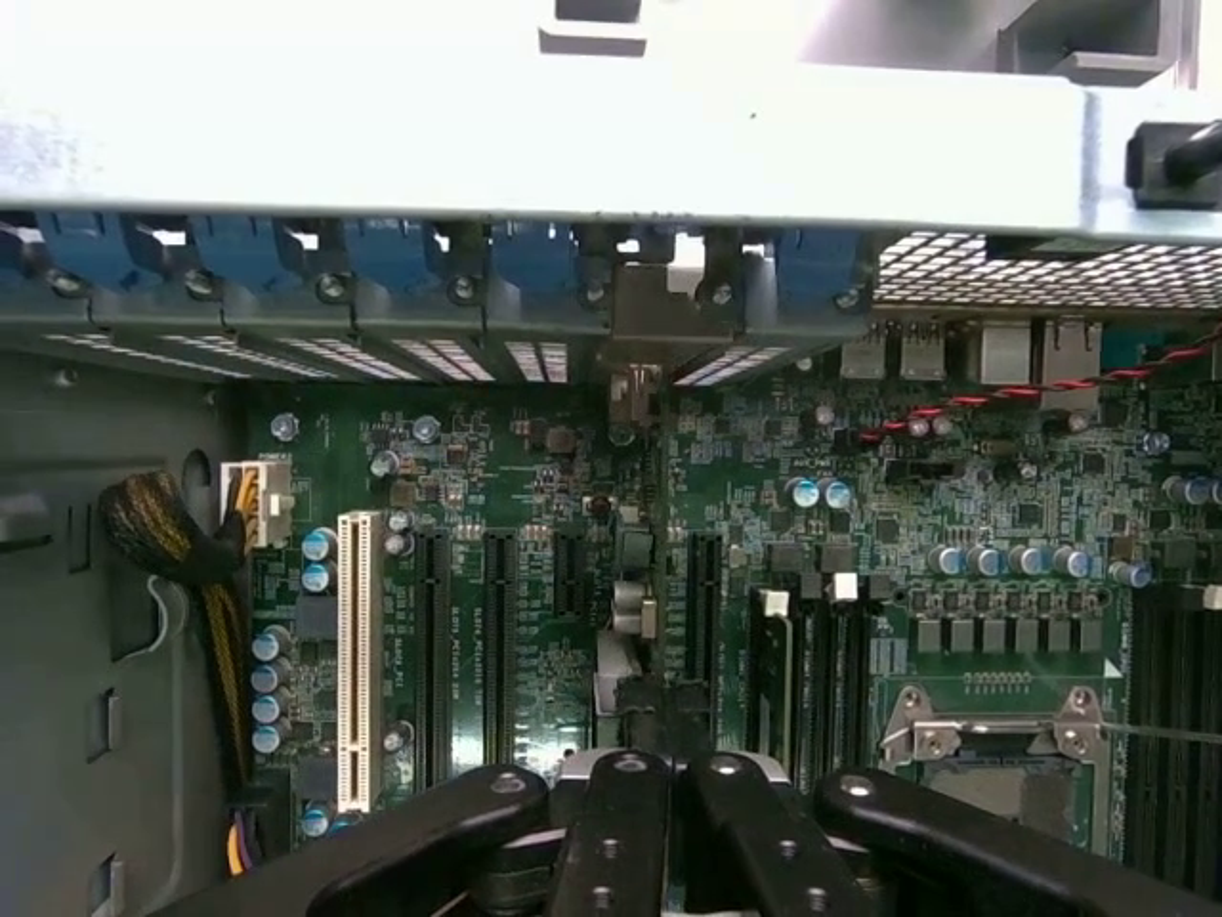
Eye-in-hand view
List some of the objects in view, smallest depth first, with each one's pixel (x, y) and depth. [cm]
1. blue plastic clip: [113, 253], 10.4 cm
2. blue plastic clip: [258, 255], 10.5 cm
3. black yellow cable bundle: [146, 516], 15.6 cm
4. white PCI slot: [359, 675], 21.4 cm
5. blue silver capacitor: [270, 707], 21.7 cm
6. blue silver capacitor: [316, 577], 21.7 cm
7. blue silver capacitor: [319, 545], 21.7 cm
8. blue silver capacitor: [273, 640], 21.8 cm
9. black PCIe slot: [499, 547], 22.3 cm
10. black PCIe slot: [569, 545], 22.3 cm
11. black PCIe slot: [432, 612], 22.3 cm
12. black PCIe slot: [705, 551], 22.3 cm
13. blue silver capacitor: [835, 493], 22.5 cm
14. blue silver capacitor: [982, 560], 22.5 cm
15. blue silver capacitor: [802, 491], 22.6 cm
16. blue silver capacitor: [942, 560], 22.6 cm
17. blue silver capacitor: [1024, 560], 22.7 cm
18. blue silver capacitor: [1072, 562], 22.8 cm
19. black memory slot: [856, 625], 22.9 cm
20. blue silver capacitor: [1129, 574], 23.2 cm

